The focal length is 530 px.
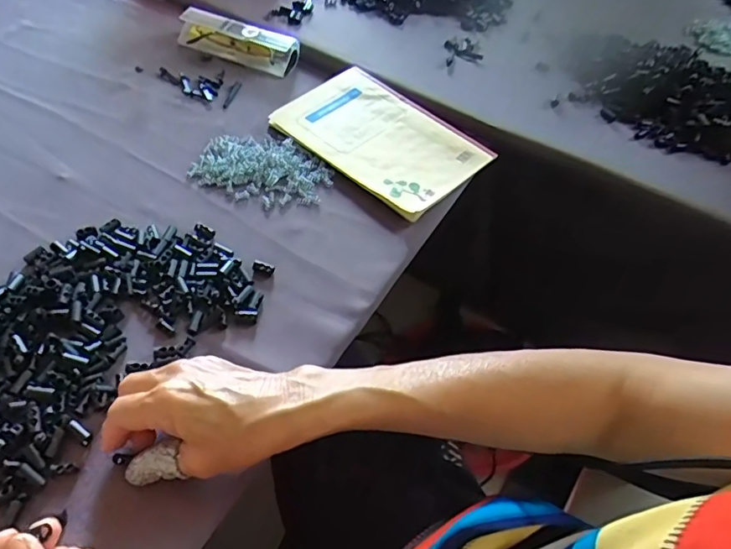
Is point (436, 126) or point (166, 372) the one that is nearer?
point (166, 372)

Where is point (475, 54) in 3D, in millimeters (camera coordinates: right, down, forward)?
(142, -288, 708)

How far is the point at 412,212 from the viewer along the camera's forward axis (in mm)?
510

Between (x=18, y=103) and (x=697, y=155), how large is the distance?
29.95 inches

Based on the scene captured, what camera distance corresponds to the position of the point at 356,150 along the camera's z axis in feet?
1.842

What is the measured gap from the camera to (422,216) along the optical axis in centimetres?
51.1

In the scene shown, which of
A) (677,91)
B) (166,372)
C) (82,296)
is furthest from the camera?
(677,91)

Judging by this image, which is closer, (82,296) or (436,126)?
(82,296)

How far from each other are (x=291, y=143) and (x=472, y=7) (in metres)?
0.405

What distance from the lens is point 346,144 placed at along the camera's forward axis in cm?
57.0

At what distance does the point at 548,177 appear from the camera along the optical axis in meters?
0.619

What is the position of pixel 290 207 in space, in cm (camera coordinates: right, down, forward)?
(-7.4, -6.5, 51.3)

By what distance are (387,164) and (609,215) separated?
271 mm

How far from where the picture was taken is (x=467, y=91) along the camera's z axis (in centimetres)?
70.1

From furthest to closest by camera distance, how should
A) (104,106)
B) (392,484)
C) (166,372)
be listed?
1. (104,106)
2. (392,484)
3. (166,372)

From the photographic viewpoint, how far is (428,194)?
53.1 cm

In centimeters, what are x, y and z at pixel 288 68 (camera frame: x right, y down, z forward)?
(-9.8, -25.9, 66.1)

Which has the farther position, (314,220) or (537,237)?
(537,237)

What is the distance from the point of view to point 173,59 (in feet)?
2.150

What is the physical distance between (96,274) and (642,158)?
581 millimetres

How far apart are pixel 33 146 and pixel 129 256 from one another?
20.2 cm

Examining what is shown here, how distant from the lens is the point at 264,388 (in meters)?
0.317
